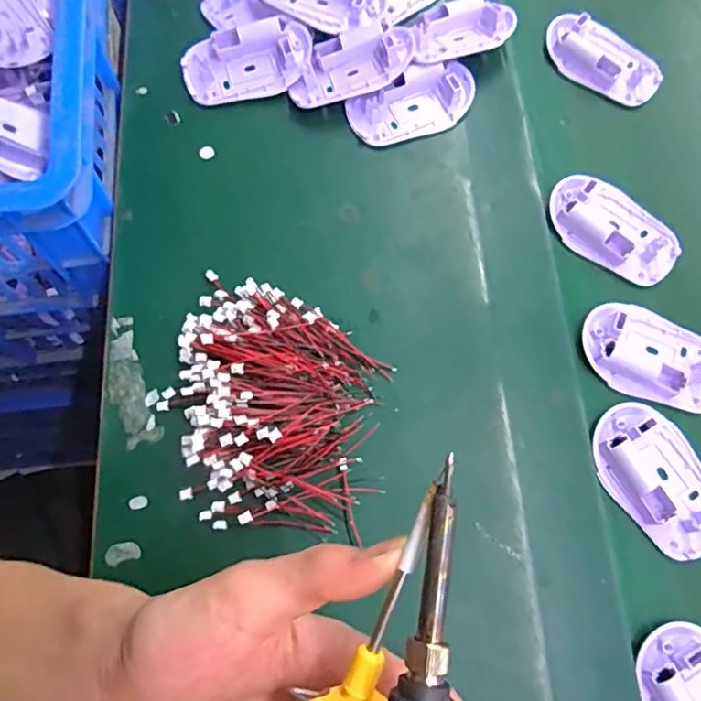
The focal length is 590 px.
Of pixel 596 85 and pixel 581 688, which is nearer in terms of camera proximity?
pixel 581 688

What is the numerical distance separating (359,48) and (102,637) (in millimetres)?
404

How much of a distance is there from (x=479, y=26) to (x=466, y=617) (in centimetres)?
41.4

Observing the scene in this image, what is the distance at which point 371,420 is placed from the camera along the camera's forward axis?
1.202 feet

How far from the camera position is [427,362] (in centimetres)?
38.5

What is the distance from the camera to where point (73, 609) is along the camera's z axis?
24.2 centimetres

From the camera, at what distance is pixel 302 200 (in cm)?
42.1

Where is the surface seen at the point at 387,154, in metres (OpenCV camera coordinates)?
(0.027, -0.143, 0.433)

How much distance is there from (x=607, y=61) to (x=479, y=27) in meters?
0.101

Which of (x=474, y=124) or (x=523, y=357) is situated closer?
(x=523, y=357)

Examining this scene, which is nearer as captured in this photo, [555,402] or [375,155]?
[555,402]

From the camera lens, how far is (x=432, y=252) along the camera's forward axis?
1.346 ft

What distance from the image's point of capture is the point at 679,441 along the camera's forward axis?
0.377 m

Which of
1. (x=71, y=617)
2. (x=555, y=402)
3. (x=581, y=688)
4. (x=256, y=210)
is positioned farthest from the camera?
(x=256, y=210)

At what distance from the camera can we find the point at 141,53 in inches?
18.12

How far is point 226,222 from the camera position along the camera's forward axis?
0.413m

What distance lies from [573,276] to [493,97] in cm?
15.3

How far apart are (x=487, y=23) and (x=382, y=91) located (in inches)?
3.99

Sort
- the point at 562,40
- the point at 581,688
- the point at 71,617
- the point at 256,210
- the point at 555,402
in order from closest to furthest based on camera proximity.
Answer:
the point at 71,617 → the point at 581,688 → the point at 555,402 → the point at 256,210 → the point at 562,40

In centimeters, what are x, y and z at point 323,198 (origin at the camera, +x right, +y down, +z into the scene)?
(-1.9, -10.9, 42.3)

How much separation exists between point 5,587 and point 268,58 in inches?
14.97

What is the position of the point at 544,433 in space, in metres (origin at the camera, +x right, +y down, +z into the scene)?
(0.122, 0.052, 0.373)

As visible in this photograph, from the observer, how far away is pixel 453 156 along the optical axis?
434 mm
